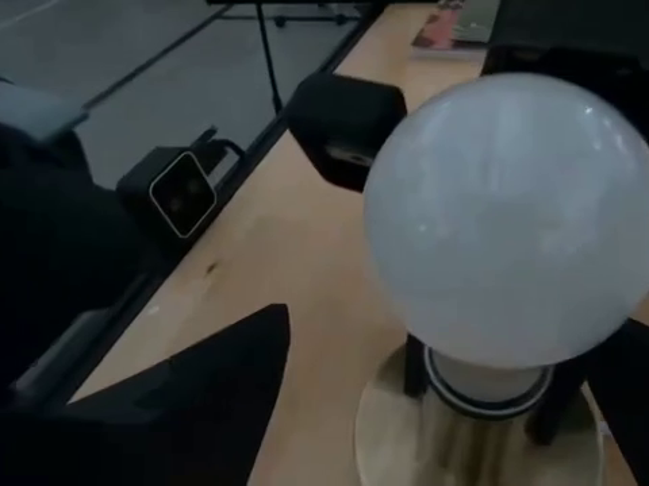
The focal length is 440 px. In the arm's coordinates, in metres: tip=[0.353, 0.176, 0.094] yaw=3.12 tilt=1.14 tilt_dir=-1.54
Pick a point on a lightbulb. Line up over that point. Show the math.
Lightbulb: pixel (514, 209)
Where the gripper would land: (431, 319)
Offset right in the picture ~ 0.014 m
Offset up in the picture ~ -0.014 m (as if seen from straight overhead; perspective puts the point's pixel above the landing spot)
Picture right, in the arm's axes = (cos(yaw), sin(yaw)) = (cos(3.12), sin(3.12)) = (-1.000, 0.022)
Picture up, in the arm's axes = (-sin(yaw), cos(yaw)) = (-0.022, -1.000)
Move = offset right * picture right + offset up * picture up = 0.014 * (-1.000, 0.022) + (-0.014) * (-0.022, -1.000) = (-0.014, 0.014) m
Goal = tip + move = (0.353, 0.176) + (-0.014, 0.014) = (0.339, 0.190) m
Distance to move = sqrt((-0.014)**2 + 0.014**2) = 0.01980 m
Lined up to begin with (within 0.02 m)? 0.01980 < 0.02, so yes
